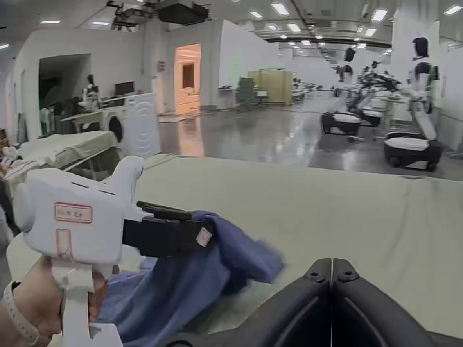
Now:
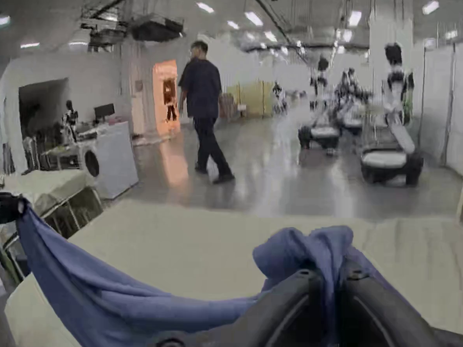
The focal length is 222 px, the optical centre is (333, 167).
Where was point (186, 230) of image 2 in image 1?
[230, 175]
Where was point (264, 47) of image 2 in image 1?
[285, 39]
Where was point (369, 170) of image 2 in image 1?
[391, 154]
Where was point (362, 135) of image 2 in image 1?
[381, 125]
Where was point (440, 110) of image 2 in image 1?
[459, 105]
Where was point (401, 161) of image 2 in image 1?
[423, 146]
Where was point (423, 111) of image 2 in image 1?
[443, 105]
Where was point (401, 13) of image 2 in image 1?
[426, 13]
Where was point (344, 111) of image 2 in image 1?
[365, 103]
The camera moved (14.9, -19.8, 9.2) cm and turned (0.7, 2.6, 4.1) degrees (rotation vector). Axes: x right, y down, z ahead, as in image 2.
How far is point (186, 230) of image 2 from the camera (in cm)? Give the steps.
In image 1: (230, 175)
Lens distortion: too large to triangulate
Depth ~ 82.9 cm
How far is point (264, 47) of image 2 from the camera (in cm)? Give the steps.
In image 1: (285, 39)
Lens distortion: too large to triangulate
Depth ~ 656.8 cm
